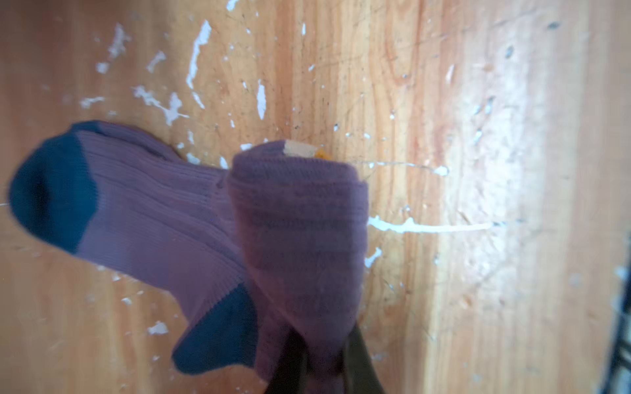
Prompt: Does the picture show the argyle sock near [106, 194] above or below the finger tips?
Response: The argyle sock near [106, 194] appears above the finger tips in the picture.

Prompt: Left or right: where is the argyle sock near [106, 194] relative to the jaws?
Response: Left, as far as I can tell.

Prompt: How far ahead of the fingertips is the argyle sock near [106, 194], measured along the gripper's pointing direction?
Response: Looks like 0.064 m.

